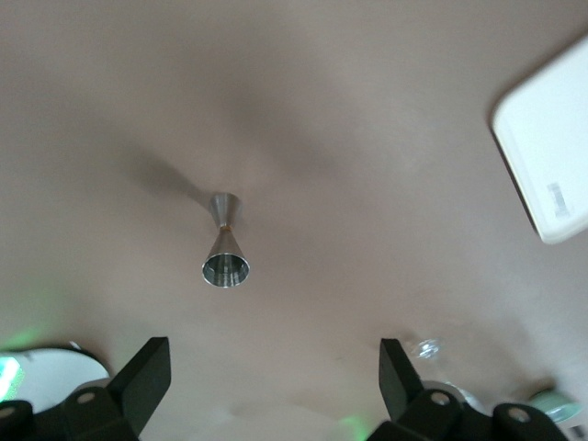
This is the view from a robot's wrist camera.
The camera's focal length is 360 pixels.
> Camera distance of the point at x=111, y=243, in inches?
~17.9 in
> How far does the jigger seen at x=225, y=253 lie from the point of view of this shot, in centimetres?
~35.2 cm
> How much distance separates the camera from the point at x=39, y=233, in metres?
~0.427 m
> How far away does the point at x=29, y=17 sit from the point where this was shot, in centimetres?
~29.9 cm
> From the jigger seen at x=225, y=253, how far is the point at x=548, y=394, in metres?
~1.098 m
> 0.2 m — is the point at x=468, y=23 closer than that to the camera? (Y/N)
N
